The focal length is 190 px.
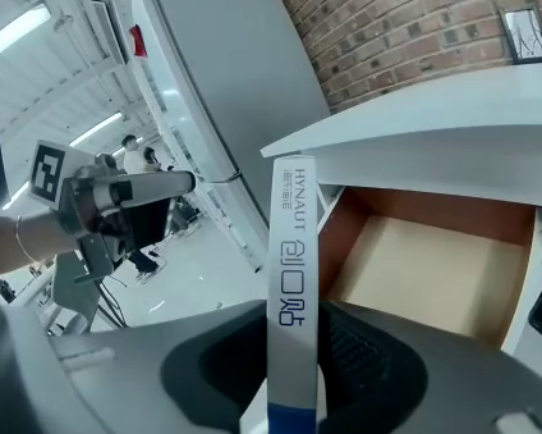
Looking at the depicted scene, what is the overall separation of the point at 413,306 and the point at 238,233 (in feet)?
3.57

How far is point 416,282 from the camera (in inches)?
9.17

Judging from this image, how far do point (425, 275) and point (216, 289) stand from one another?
141.4cm

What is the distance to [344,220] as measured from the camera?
33.3 centimetres

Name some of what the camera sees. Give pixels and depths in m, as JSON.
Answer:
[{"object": "open drawer", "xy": [439, 269], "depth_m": 0.213}, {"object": "box", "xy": [292, 297], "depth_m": 0.088}]

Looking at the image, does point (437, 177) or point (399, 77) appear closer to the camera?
point (437, 177)

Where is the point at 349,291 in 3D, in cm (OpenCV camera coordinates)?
(13.6, 13.4, 31.5)

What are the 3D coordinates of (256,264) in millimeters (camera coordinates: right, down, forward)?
(-104, 324, 1319)

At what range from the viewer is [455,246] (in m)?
0.20

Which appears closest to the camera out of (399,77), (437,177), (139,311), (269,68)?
(437,177)

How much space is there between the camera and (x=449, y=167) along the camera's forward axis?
113 millimetres

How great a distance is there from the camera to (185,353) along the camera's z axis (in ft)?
0.18

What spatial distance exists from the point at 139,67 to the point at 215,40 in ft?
2.10

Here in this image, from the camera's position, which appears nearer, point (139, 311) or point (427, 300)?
point (427, 300)

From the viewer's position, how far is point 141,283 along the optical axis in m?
2.18

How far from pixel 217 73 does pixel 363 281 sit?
27.80 inches

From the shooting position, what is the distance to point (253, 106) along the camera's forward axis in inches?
24.01

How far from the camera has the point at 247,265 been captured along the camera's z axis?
58.02 inches
